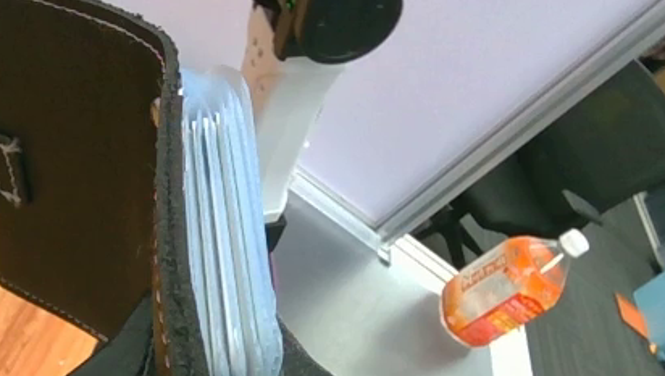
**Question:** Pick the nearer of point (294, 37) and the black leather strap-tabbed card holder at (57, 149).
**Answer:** black leather strap-tabbed card holder at (57, 149)

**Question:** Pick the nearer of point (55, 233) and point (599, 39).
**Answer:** point (55, 233)

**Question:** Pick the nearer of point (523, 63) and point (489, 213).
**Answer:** point (523, 63)

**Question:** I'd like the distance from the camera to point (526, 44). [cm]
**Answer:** 86

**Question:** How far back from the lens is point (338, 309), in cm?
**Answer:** 84

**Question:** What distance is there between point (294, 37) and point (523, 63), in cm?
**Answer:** 52

